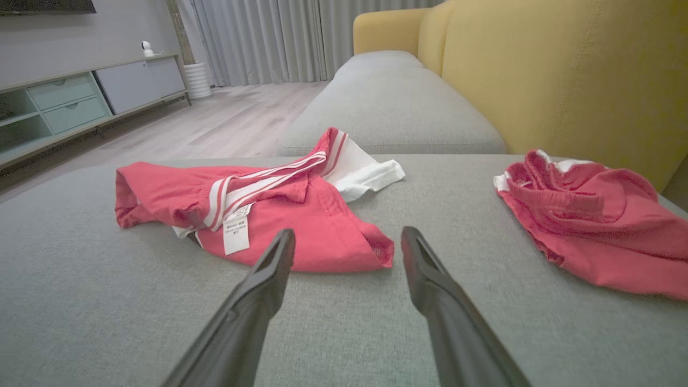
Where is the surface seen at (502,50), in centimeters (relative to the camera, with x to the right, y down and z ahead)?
(41.9, -43.5, 68.3)

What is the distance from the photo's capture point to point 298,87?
3.218 meters

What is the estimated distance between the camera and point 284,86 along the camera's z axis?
335.2cm

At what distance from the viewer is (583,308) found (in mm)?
189

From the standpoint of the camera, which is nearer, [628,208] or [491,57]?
[628,208]

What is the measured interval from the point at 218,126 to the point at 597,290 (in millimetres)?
2340

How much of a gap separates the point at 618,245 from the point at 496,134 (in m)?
0.473

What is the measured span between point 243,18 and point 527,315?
4.263 metres

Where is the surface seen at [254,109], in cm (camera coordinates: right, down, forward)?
(-83.6, -98.1, 245.1)

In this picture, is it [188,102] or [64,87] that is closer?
[64,87]

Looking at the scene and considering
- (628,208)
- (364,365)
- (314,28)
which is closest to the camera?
(364,365)

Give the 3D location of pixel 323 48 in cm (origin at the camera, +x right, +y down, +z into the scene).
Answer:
(-27.0, -214.1, 335.6)

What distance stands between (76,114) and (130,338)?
239.6 cm

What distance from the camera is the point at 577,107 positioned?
1.554ft

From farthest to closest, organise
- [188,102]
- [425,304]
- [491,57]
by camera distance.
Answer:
[188,102], [491,57], [425,304]

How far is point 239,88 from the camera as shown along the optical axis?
3528mm

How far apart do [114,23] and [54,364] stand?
3344mm

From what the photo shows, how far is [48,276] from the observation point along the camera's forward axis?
0.254 meters

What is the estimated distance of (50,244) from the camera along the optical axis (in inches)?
11.62

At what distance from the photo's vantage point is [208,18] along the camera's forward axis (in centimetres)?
331.1

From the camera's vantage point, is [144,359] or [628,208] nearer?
[144,359]

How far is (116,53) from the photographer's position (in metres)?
2.314

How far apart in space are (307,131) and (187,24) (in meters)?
3.719
